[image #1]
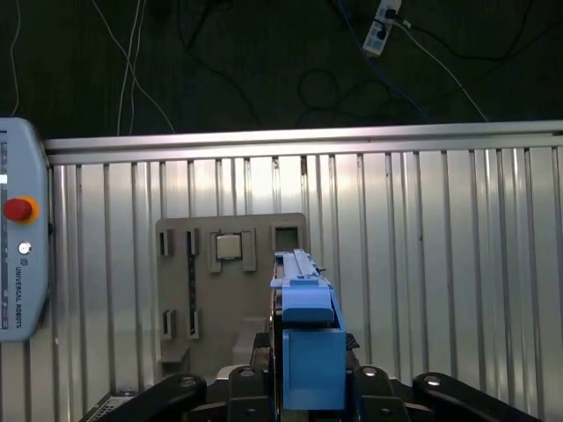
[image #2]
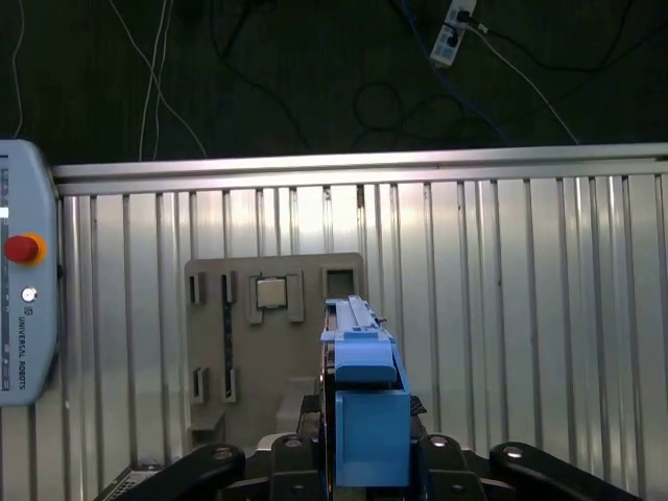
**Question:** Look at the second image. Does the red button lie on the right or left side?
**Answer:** Left

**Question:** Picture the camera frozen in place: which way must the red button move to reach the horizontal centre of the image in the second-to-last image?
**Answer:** Right

